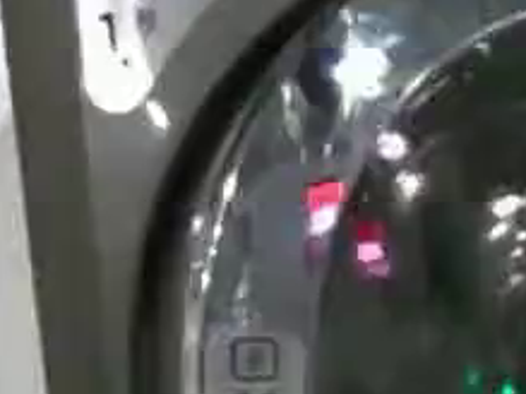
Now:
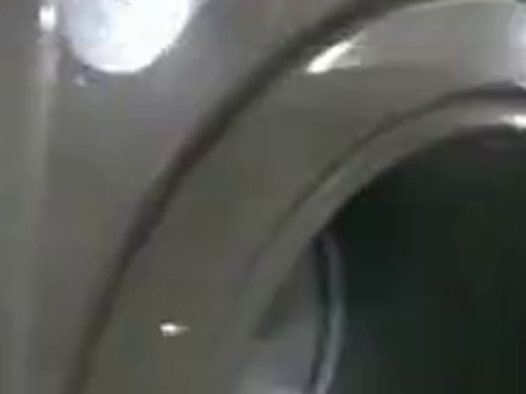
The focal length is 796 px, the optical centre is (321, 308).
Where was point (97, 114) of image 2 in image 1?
[120, 141]
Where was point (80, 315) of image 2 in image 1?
[137, 267]
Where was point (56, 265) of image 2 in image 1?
[115, 238]
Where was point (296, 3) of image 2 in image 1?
[239, 31]
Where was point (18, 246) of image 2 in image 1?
[90, 231]
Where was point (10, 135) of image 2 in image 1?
[73, 167]
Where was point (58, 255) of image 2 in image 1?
[115, 232]
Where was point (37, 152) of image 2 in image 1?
[89, 173]
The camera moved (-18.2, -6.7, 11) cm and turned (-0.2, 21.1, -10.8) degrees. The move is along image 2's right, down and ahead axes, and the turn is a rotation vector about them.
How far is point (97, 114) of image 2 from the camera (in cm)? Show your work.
Match in image 1: (120, 141)
Lens distortion: small
Corrected for the turn = (120, 141) rotated by (0.2, -21.1, 10.8) degrees = (-195, 36)
Disparity in x = -195 - 97 = -292 px
Pixels from centre = -195 - 321 = -516 px
Depth = (focal length × move right - pixels from centre × move ahead) / disparity = (796 × (-18.2) - (-516) × 11) / (-292) = (-14487.2 - (-5676)) / (-292) = -8811.2 / (-292) = 30.2 cm
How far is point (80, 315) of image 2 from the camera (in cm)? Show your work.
Match in image 1: (137, 267)
Lens distortion: small
Corrected for the turn = (137, 267) rotated by (0.2, -21.1, 10.8) degrees = (-202, 186)
Disparity in x = -202 - 80 = -282 px
Pixels from centre = -202 - 321 = -523 px
Depth = (focal length × move right - pixels from centre × move ahead) / disparity = (796 × (-18.2) - (-523) × 11) / (-282) = (-14487.2 - (-5753)) / (-282) = -8734.2 / (-282) = 31.0 cm
